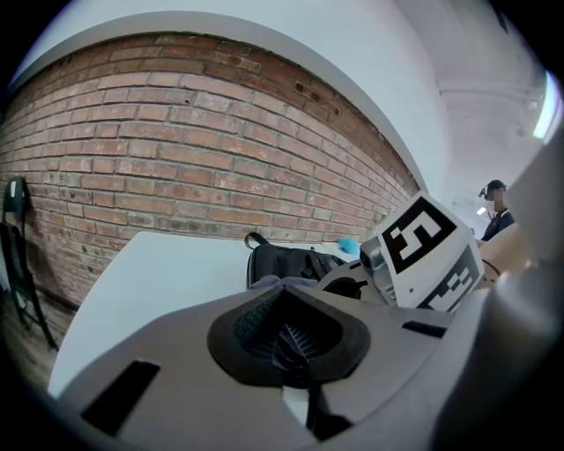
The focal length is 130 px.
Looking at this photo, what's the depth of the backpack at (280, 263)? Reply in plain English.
0.259 meters or so.
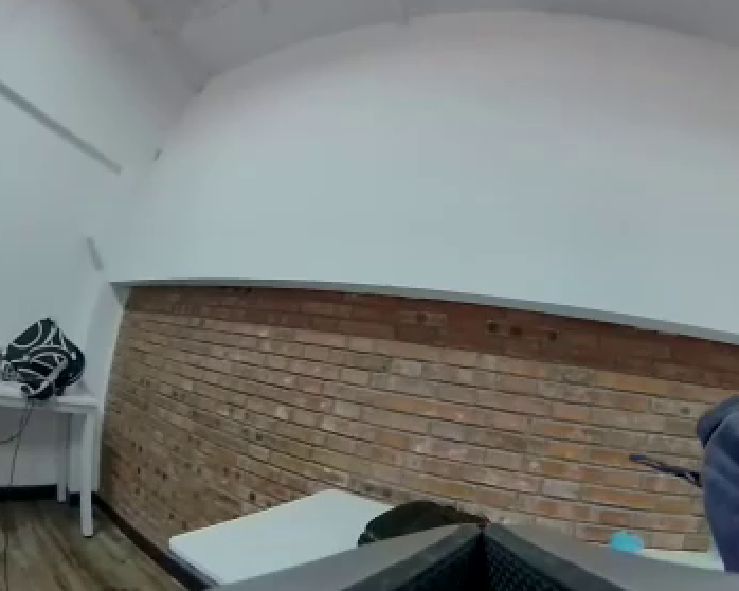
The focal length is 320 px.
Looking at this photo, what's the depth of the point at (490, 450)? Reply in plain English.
0.812 meters or so.
